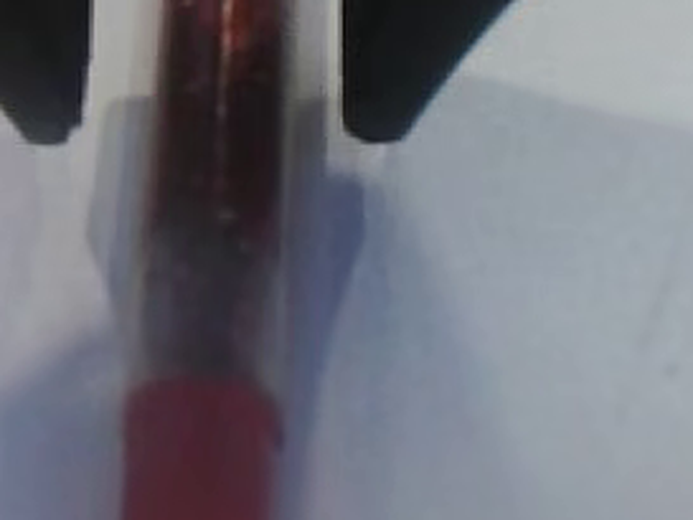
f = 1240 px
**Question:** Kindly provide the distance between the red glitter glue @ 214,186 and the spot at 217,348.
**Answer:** about 1.6 cm

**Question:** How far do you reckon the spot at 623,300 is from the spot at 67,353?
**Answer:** about 5.2 cm

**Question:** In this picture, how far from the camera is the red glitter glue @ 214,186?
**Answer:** about 11.4 cm

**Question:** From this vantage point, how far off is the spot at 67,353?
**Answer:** about 11.7 cm

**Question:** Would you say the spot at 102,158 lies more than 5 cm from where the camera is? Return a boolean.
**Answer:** true

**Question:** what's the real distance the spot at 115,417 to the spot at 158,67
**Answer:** about 3.6 cm

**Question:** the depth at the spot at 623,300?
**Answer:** about 11.9 cm

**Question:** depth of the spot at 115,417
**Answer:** about 11.3 cm

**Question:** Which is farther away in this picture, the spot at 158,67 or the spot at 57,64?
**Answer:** the spot at 158,67

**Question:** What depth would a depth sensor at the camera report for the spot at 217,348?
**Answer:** about 10.6 cm

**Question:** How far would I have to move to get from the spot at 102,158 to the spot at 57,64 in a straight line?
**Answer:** about 2.9 cm

